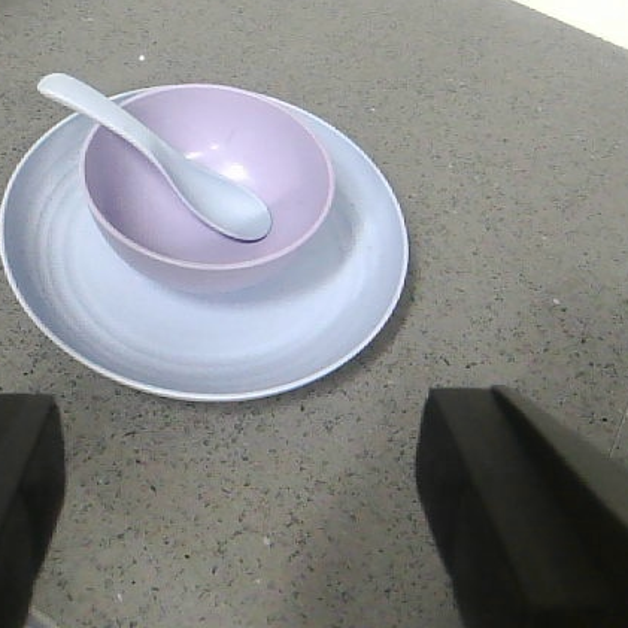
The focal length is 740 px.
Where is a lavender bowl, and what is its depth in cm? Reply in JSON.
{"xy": [234, 132], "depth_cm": 44.4}
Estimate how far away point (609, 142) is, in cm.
54.6
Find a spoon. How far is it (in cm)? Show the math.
Pixel: (228, 206)
Opposite edges: (39, 84), (268, 233)
Apparent size = √((268 − 39)² + (233 − 84)²) = 273 px
Actual size ≈ 14.9 cm
Depth = focal length × actual size ÷ apparent size = 740 × 14.9 ÷ 273 = 40.4 cm
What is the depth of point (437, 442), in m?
0.109
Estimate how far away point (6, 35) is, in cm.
54.4
